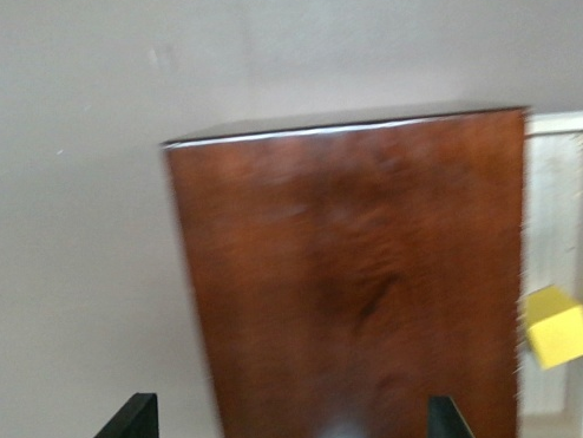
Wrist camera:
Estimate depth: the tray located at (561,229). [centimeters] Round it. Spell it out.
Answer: forty-four centimetres
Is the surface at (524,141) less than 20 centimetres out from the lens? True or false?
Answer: false
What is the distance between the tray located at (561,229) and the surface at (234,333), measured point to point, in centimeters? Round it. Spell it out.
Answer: thirty-three centimetres
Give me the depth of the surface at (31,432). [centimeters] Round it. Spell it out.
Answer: sixty-seven centimetres
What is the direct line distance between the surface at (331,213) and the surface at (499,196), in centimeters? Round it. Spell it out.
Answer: twelve centimetres
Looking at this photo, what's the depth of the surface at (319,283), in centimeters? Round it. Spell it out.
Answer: thirty-five centimetres
